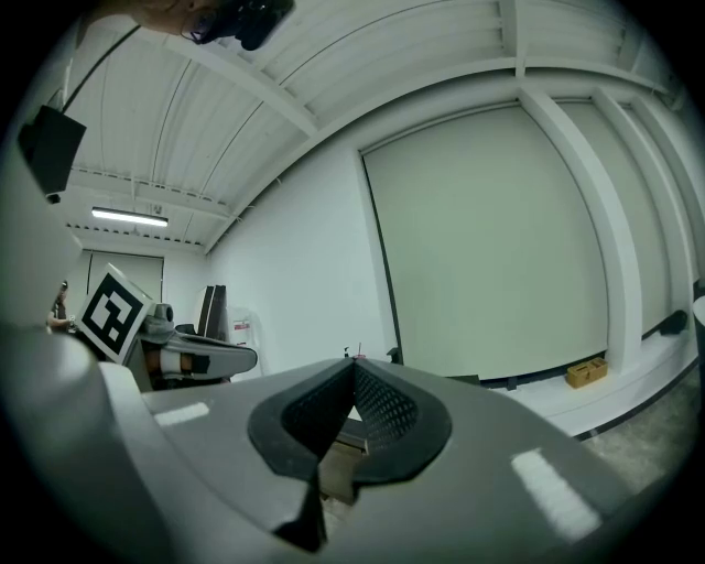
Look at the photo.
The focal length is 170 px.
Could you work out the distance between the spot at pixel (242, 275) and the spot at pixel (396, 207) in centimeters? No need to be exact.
Somewhere around 202 cm.
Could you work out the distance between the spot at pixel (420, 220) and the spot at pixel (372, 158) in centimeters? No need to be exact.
Somewhere around 74 cm.
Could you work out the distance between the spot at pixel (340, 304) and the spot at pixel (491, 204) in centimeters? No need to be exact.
Somewhere around 122 cm.
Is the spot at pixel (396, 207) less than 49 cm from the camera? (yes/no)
No.
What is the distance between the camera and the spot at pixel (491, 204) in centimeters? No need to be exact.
The spot at pixel (491, 204) sits about 84 cm away.
